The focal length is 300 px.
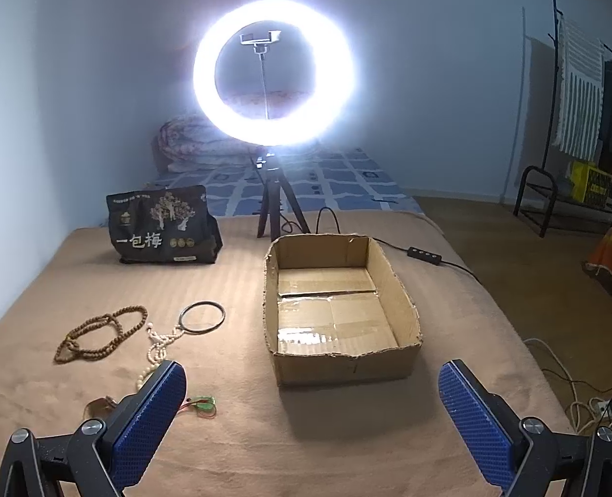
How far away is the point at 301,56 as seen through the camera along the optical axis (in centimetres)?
41.3

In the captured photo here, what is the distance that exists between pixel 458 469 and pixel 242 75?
618 mm

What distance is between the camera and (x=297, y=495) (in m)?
0.203

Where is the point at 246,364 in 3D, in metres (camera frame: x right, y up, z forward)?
(-0.073, -0.140, 0.342)

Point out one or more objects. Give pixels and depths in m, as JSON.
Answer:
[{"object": "open cardboard box", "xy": [343, 312], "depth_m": 0.421}]

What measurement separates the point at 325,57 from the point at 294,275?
361mm

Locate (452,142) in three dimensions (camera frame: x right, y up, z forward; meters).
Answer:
(0.933, 0.706, 1.700)

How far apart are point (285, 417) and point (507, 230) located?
5.679 ft

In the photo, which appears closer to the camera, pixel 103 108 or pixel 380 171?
pixel 103 108

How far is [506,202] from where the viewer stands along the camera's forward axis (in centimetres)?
187.4

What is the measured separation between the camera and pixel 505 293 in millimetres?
997

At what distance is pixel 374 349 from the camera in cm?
35.0

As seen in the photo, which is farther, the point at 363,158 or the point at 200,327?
the point at 363,158

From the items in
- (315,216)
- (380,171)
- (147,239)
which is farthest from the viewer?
(380,171)

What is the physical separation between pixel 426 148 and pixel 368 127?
405mm

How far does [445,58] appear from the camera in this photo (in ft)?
4.669

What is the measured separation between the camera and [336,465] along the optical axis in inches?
9.06

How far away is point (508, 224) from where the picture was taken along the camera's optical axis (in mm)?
1562
